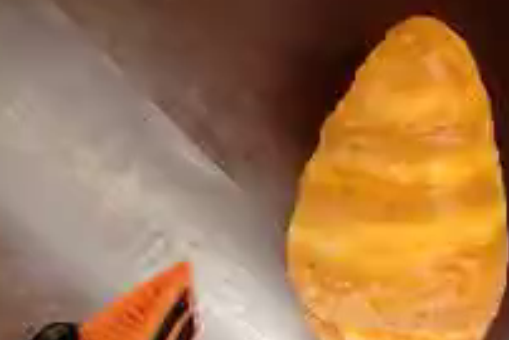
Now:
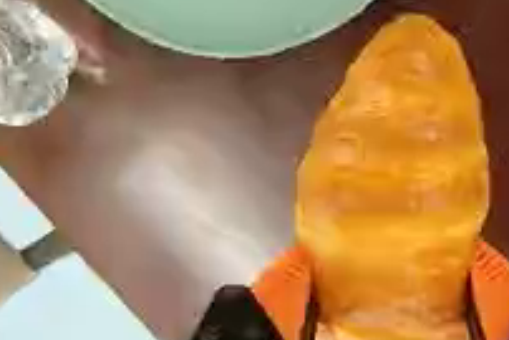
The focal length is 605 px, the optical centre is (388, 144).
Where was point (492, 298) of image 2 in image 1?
moved
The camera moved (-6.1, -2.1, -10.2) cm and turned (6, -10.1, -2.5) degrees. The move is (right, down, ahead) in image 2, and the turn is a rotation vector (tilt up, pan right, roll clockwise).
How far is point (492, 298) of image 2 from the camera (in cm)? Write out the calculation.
Match in image 1: it moved, so can't triangulate
Depth by eye ≈ 16.1 cm
